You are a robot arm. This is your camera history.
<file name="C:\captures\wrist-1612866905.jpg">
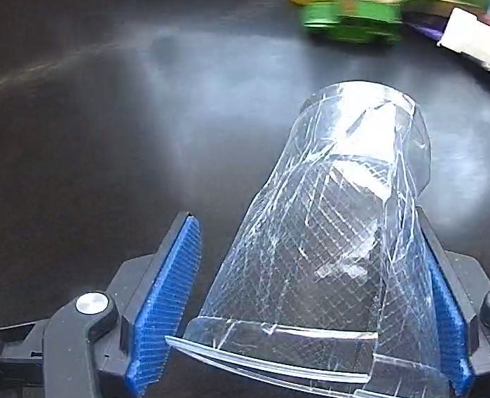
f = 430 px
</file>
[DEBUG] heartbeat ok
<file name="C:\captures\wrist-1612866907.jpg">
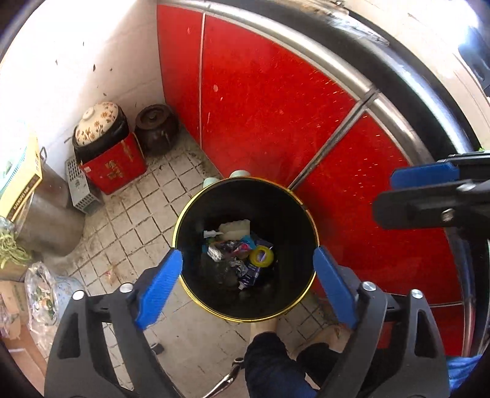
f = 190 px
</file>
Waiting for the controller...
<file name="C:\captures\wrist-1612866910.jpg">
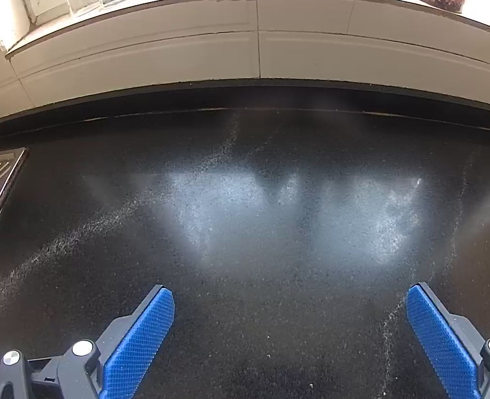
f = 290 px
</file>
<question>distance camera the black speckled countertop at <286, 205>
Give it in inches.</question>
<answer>I'd say 12.0 inches.</answer>
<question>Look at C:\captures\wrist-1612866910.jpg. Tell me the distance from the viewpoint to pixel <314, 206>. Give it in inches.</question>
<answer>Pixel <314, 206> sits about 11.9 inches away.</answer>
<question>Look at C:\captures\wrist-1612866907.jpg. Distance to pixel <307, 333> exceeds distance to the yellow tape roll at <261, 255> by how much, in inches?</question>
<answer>7.3 inches.</answer>
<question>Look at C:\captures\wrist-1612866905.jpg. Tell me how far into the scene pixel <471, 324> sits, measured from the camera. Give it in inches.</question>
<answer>Close to 2.9 inches.</answer>
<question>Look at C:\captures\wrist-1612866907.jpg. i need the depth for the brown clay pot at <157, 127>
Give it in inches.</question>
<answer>It's about 27.4 inches away.</answer>
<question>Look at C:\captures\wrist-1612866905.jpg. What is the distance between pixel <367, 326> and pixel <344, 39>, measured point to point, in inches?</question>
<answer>Roughly 11.5 inches.</answer>
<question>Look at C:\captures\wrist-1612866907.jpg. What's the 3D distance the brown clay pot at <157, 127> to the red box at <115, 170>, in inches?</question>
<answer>Around 10.1 inches, point to point.</answer>
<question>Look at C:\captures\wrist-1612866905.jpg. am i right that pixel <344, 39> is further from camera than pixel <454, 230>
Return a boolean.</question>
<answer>true</answer>
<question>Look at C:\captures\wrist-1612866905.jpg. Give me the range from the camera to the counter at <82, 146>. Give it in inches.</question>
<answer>About 11.2 inches from the camera.</answer>
